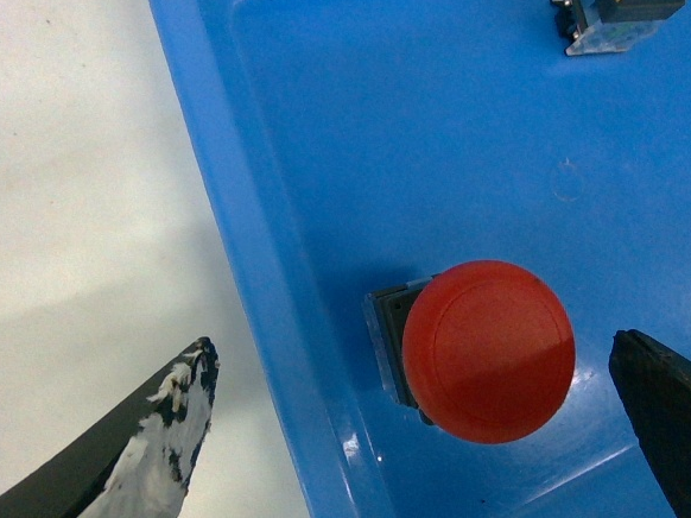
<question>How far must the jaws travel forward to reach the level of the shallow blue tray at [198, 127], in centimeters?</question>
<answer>6.5 centimeters</answer>
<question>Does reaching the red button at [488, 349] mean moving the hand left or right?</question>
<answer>Right</answer>
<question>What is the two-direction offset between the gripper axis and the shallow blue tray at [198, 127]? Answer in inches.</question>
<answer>Left by 2.4 inches, then up by 1.1 inches</answer>
